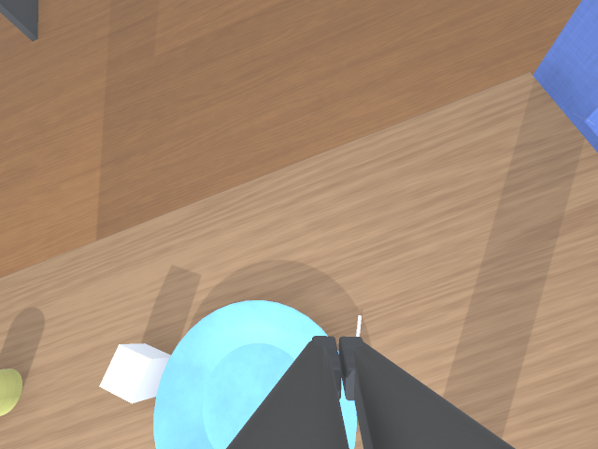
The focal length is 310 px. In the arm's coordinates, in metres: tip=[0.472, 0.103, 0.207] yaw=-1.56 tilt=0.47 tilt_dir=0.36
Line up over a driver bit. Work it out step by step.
Driver bit: pixel (359, 325)
Spot straight below the gripper: (354, 339)
Error right in the picture ≈ 0.006 m
Error up in the picture ≈ 0.016 m
Picture right, in the arm's axes = (cos(yaw), sin(yaw)) = (cos(-1.56), sin(-1.56)) = (0.011, -1.000)
Picture up, in the arm's axes = (-sin(yaw), cos(yaw)) = (1.000, 0.011)
Move = error right · picture right + error up · picture up = 0.006 · (0.011, -1.000) + 0.016 · (1.000, 0.011) = (0.016, -0.006) m
New position = tip + move = (0.472, 0.103) + (0.016, -0.006) = (0.488, 0.097) m
Distance to move = √(0.016² + (-0.006)²) = 0.017 m
Already lined up (within 0.02 m)? 0.017 < 0.02, so yes
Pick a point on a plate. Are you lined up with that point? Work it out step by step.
Plate: pixel (231, 373)
Spot straight below the gripper: (354, 339)
Error right in the picture ≈ -0.144 m
Error up in the picture ≈ -0.040 m
Picture right, in the arm's axes = (cos(yaw), sin(yaw)) = (cos(-1.56), sin(-1.56)) = (0.011, -1.000)
Picture up, in the arm's axes = (-sin(yaw), cos(yaw)) = (1.000, 0.011)
Move = error right · picture right + error up · picture up = -0.144 · (0.011, -1.000) + (-0.040) · (1.000, 0.011) = (-0.042, 0.144) m
New position = tip + move = (0.472, 0.103) + (-0.042, 0.144) = (0.430, 0.247) m
Distance to move = √((-0.042)² + 0.144²) = 0.150 m
Lined up (within 0.02 m)? 0.150 ≥ 0.02, so no
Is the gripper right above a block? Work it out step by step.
Block: pixel (135, 371)
Spot straight below the gripper: (354, 339)
Error right in the picture ≈ -0.241 m
Error up in the picture ≈ -0.038 m
Picture right, in the arm's axes = (cos(yaw), sin(yaw)) = (cos(-1.56), sin(-1.56)) = (0.011, -1.000)
Picture up, in the arm's axes = (-sin(yaw), cos(yaw)) = (1.000, 0.011)
Move = error right · picture right + error up · picture up = -0.241 · (0.011, -1.000) + (-0.038) · (1.000, 0.011) = (-0.041, 0.241) m
New position = tip + move = (0.472, 0.103) + (-0.041, 0.241) = (0.431, 0.344) m
Distance to move = √((-0.041)² + 0.241²) = 0.244 m
Lined up (within 0.02 m)? 0.244 ≥ 0.02, so no
